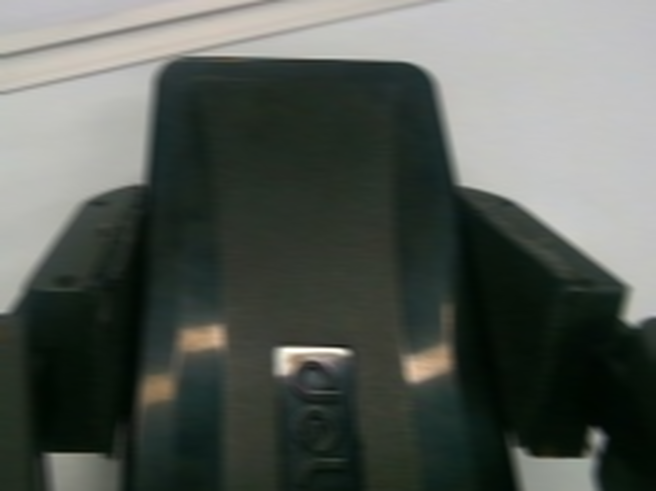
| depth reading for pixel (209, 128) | 0.087 m |
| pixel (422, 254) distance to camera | 0.083 m |
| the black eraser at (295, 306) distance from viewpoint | 0.076 m |
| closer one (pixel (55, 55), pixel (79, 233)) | pixel (79, 233) |
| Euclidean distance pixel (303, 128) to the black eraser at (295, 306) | 0.029 m |
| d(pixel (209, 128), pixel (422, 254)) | 0.036 m |
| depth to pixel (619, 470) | 0.070 m |
